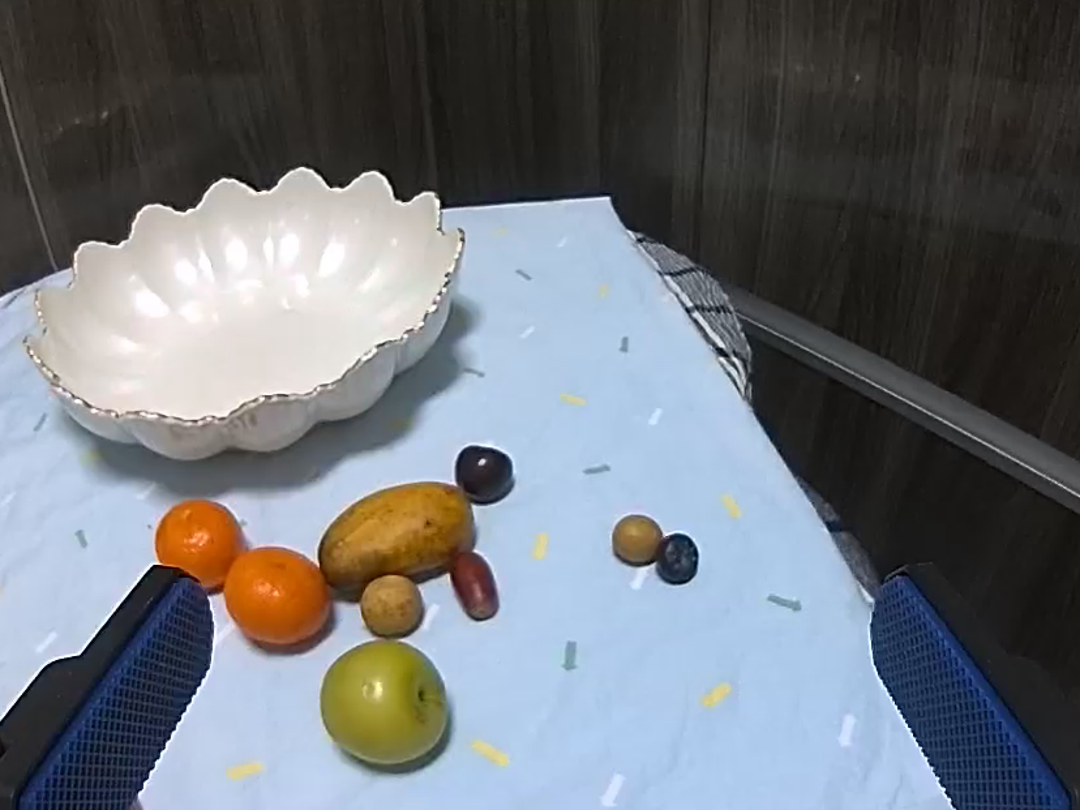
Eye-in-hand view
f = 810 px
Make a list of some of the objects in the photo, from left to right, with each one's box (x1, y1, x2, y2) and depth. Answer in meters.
white scalloped bowl: [26, 168, 463, 460], 0.543 m
green apple: [320, 639, 449, 767], 0.263 m
small brown round fruit: [360, 575, 424, 638], 0.326 m
blueberry: [454, 445, 514, 503], 0.392 m
small brown round fruit: [612, 514, 663, 566], 0.354 m
blueberry: [656, 532, 699, 584], 0.346 m

